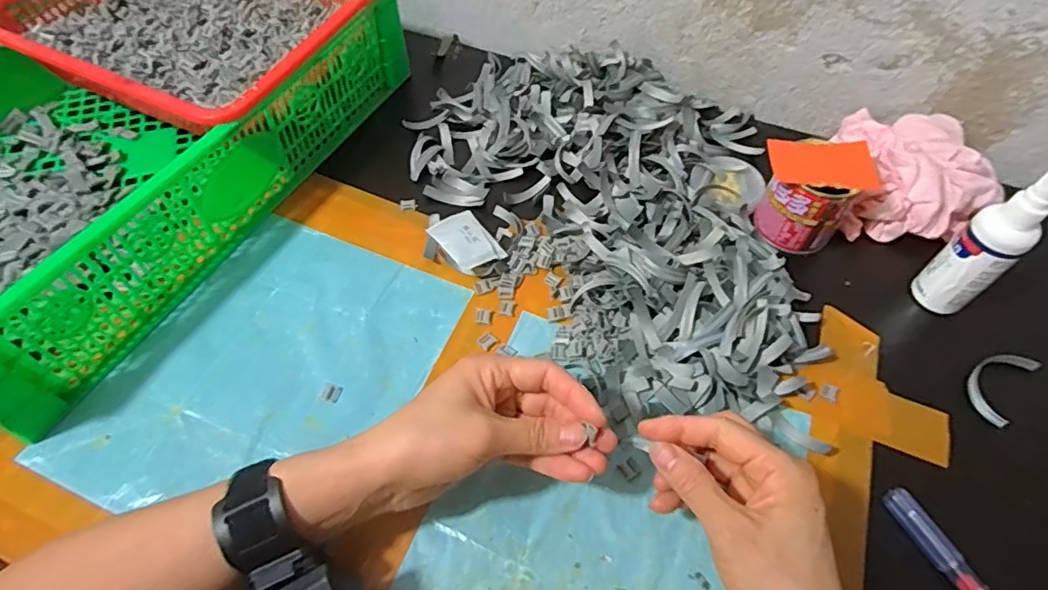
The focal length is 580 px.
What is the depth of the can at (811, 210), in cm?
47.4
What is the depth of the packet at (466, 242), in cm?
47.8
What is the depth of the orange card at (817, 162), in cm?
45.5
